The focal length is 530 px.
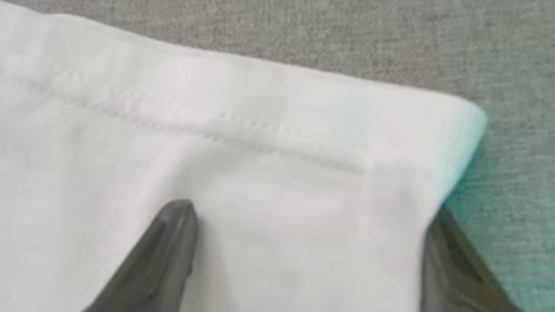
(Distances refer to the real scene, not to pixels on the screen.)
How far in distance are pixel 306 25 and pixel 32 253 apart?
0.246 feet

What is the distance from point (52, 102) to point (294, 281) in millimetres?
70

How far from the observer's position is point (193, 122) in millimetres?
113

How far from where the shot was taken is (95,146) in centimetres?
11.6

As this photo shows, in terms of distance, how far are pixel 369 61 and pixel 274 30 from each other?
2.3 cm

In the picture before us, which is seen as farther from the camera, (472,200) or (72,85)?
(72,85)

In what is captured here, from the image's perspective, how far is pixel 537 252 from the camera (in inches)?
3.46

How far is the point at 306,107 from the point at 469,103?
31 millimetres

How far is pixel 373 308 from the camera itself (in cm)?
9.1

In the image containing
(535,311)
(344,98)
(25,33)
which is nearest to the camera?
(535,311)

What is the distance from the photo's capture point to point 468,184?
9.5 cm

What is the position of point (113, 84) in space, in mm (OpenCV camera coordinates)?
(-37, -16, 121)

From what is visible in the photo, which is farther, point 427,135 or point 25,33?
point 25,33

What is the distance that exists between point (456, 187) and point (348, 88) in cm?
2.9

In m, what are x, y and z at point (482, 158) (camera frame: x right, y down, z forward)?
(0.038, 0.000, 0.096)

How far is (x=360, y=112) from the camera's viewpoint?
4.09 inches

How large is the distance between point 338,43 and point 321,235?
0.136ft

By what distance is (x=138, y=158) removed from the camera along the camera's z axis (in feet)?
0.370

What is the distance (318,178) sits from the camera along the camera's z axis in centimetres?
10.3

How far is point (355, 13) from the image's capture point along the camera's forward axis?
0.115m

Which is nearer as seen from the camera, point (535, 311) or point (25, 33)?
point (535, 311)

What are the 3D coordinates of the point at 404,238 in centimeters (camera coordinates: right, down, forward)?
(2.3, 1.5, 9.3)

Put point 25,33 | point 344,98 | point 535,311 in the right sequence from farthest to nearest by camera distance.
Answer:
point 25,33
point 344,98
point 535,311
